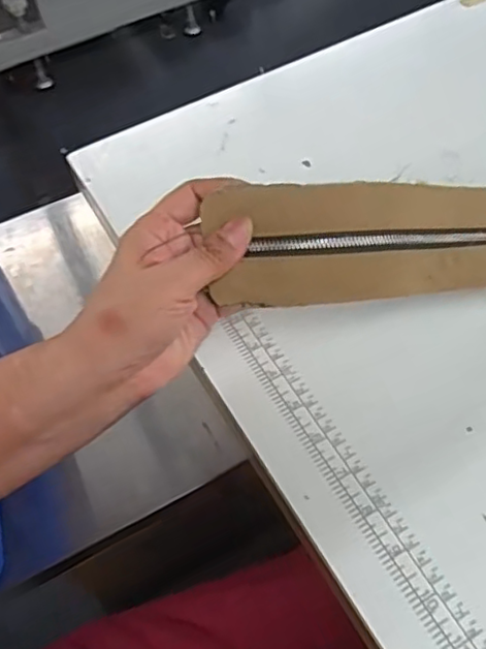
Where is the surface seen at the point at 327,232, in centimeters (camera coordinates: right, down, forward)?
(4.8, -5.2, 36.0)

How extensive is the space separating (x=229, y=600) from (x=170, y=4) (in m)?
1.786

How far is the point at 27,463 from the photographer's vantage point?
1.168 ft

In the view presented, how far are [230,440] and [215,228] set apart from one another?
1.158 ft

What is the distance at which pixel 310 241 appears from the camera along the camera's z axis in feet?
1.191

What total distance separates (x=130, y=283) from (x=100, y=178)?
22.4cm

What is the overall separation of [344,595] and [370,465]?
71mm

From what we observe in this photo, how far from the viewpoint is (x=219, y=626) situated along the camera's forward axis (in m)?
0.495

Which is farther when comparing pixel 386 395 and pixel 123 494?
pixel 123 494

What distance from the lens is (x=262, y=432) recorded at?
38.3cm

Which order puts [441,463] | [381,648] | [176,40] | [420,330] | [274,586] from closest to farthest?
[381,648] < [441,463] < [420,330] < [274,586] < [176,40]

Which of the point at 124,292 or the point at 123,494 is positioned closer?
the point at 124,292

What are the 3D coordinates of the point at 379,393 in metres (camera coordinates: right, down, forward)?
(0.083, 0.042, 0.389)

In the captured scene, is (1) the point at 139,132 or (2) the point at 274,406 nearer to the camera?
(2) the point at 274,406

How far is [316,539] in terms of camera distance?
350 millimetres

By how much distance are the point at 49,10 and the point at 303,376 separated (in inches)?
66.72

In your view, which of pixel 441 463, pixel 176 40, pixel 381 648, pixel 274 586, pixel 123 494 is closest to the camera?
pixel 381 648

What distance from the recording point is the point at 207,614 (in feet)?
1.659

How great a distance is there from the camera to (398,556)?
1.100 feet

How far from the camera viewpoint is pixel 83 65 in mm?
1929

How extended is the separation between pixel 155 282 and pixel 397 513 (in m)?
0.180

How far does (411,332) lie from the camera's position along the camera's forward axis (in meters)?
0.407

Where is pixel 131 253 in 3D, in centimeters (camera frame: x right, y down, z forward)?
(-5.9, -3.8, 34.8)
